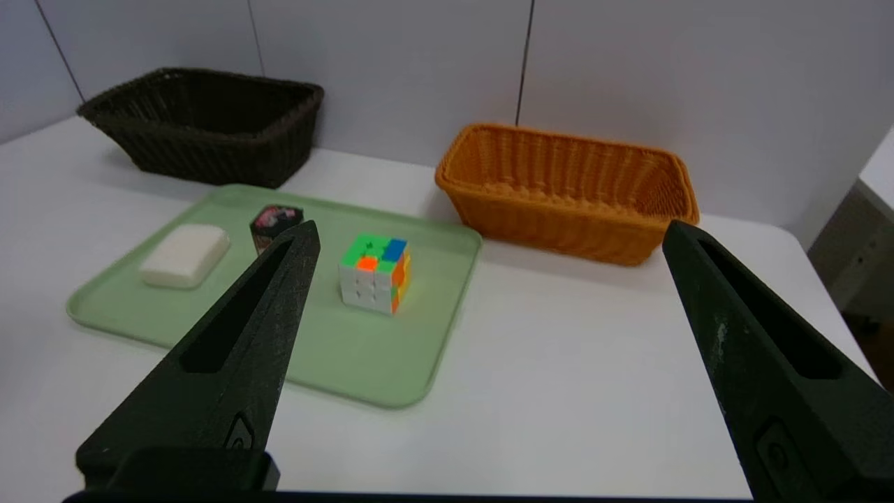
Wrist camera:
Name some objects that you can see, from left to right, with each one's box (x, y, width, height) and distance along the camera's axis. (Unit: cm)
green tray: [66, 185, 415, 222]; 42.1 cm
black wicker basket: [78, 68, 246, 120]; 76.8 cm
white soap bar: [139, 224, 91, 65]; 48.0 cm
small dark box: [250, 205, 53, 50]; 45.0 cm
rubik's cube: [339, 235, 72, 79]; 43.2 cm
orange wicker basket: [436, 124, 263, 141]; 64.1 cm

